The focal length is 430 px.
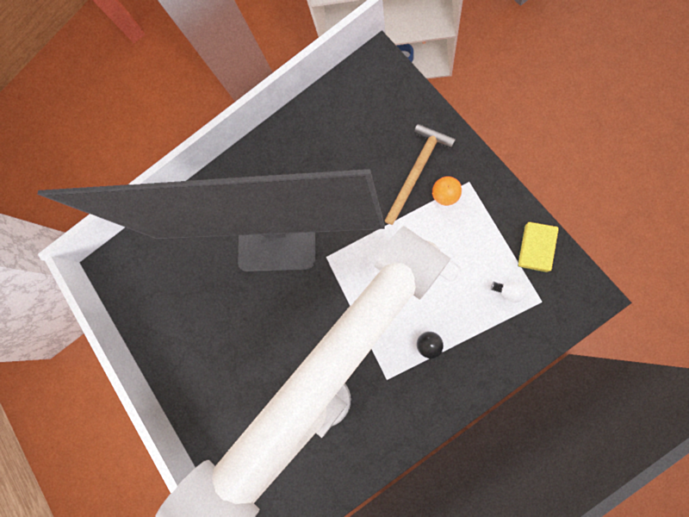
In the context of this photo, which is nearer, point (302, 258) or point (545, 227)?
point (545, 227)

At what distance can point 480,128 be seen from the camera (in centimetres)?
206.6

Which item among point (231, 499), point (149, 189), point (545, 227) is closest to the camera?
point (231, 499)

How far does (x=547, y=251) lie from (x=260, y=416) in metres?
0.79

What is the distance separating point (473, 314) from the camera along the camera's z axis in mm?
1098

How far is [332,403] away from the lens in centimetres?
97.4

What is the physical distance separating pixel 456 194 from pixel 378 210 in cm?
28.7

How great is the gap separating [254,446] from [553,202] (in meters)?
1.79

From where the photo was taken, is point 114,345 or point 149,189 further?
point 114,345

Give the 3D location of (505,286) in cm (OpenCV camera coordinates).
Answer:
(39.4, 6.8, 106.0)

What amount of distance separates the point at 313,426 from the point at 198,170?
815 millimetres

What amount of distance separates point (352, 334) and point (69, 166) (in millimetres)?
2367

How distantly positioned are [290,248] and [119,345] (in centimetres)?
54.6

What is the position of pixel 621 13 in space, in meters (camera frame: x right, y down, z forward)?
(1.312, -1.161, 2.057)

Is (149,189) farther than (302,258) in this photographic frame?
No

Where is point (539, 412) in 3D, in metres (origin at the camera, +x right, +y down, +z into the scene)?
(0.651, 0.513, 1.449)

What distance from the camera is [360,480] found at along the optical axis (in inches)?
42.20

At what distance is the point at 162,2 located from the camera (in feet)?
5.24

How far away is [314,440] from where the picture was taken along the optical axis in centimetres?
110.5

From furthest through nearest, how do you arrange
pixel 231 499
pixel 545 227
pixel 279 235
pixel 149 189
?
pixel 279 235 → pixel 545 227 → pixel 149 189 → pixel 231 499

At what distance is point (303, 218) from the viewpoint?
3.183ft

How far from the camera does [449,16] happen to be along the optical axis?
1.87 meters

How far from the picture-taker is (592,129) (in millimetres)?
1984
